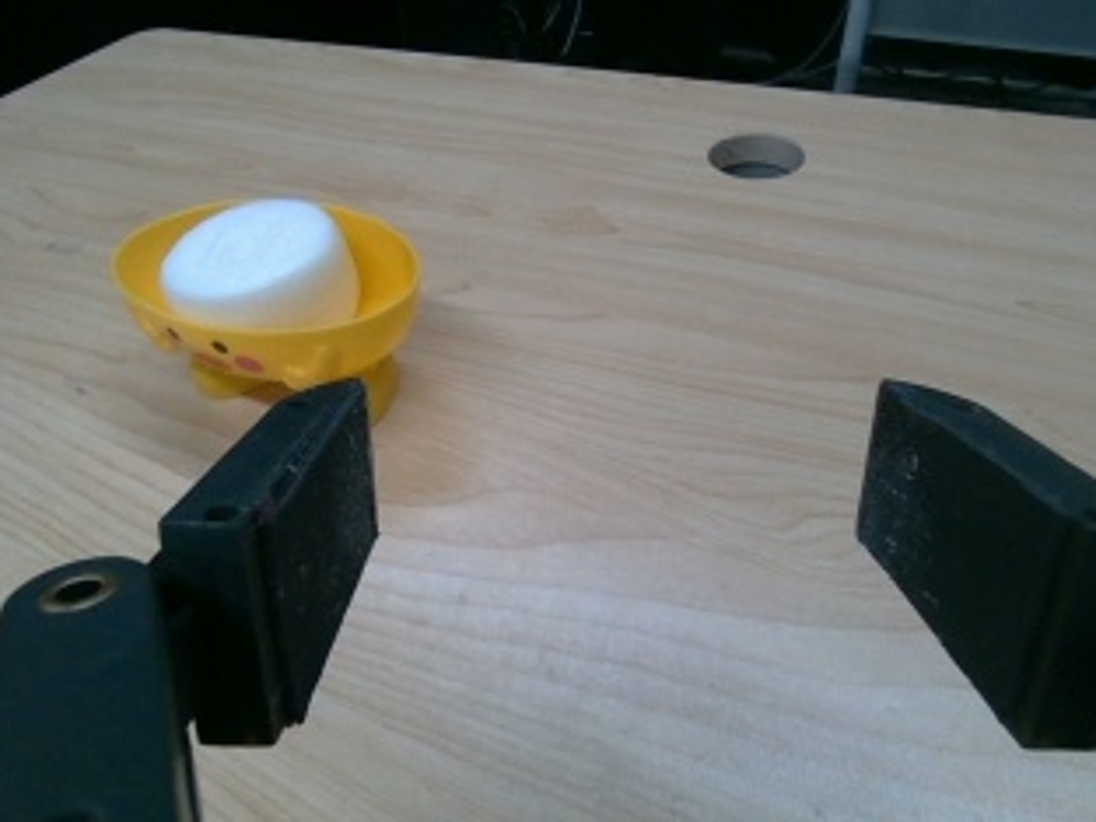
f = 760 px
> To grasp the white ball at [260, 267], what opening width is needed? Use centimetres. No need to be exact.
6 cm
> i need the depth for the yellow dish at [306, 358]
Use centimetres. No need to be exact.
25 cm
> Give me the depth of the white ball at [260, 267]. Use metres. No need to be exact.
0.26 m
